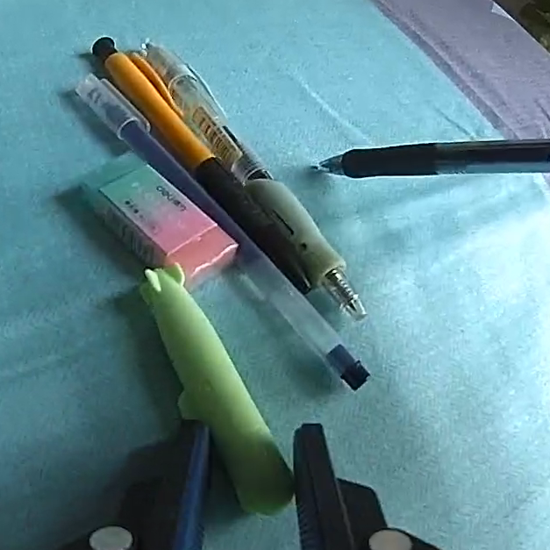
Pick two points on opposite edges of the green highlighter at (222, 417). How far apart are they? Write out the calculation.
True size ≈ 6.7 cm
Edge pixels: (144, 275), (275, 512)
Size in the image = sqrt((275 - 144)^2 + (512 - 275)^2) = 271 px
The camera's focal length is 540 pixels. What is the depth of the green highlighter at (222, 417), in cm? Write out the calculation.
Distance = focal length * true size / size in the image = 540 * 6.7 / 271 = 13.4 cm
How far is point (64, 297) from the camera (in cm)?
13.8
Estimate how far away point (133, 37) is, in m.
0.207
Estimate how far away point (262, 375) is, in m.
0.141
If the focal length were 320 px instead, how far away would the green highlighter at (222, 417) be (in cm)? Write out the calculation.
Distance = focal length * true size / size in the image = 320 * 6.7 / 271 = 7.9 cm
